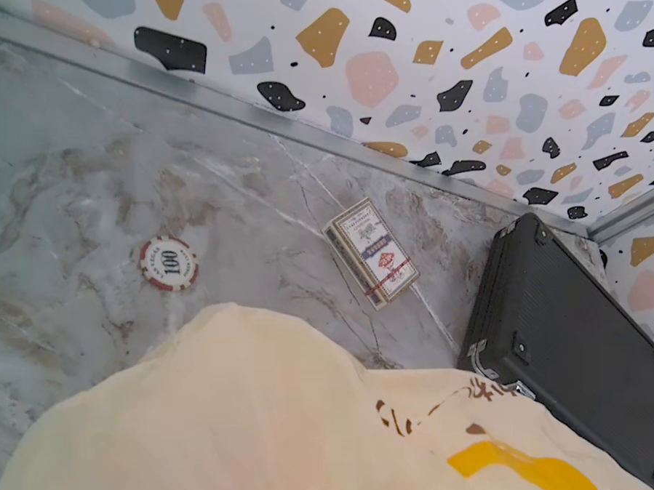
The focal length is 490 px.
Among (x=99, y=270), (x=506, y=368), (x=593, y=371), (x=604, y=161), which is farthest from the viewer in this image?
(x=604, y=161)

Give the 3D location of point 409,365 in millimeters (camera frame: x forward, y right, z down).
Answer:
(444, 79, 108)

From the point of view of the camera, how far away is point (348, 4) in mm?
436

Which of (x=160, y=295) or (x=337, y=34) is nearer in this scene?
(x=160, y=295)

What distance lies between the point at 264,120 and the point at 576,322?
1.247 ft

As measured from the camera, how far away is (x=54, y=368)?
1.021 ft

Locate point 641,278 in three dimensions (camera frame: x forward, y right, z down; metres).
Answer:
(0.712, 0.491, 0.049)

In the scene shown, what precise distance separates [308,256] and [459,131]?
0.818 ft

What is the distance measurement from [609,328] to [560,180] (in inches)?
8.57

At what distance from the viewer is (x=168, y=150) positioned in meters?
0.419

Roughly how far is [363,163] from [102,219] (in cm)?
27.4

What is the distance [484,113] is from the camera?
0.551 m

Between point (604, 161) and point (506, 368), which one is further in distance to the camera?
point (604, 161)

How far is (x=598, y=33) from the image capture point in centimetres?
47.2

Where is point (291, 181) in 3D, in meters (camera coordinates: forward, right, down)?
(0.469, -0.030, -0.050)

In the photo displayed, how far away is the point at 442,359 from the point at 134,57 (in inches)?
14.57

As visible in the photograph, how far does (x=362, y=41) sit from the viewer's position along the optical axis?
46.7 cm

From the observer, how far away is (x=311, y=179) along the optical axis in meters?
0.483

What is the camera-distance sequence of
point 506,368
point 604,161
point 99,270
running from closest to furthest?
1. point 99,270
2. point 506,368
3. point 604,161

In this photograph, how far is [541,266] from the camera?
0.515m

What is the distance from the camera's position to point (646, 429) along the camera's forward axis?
49.9 cm

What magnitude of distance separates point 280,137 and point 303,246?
10.5 cm

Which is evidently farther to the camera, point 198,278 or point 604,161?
point 604,161
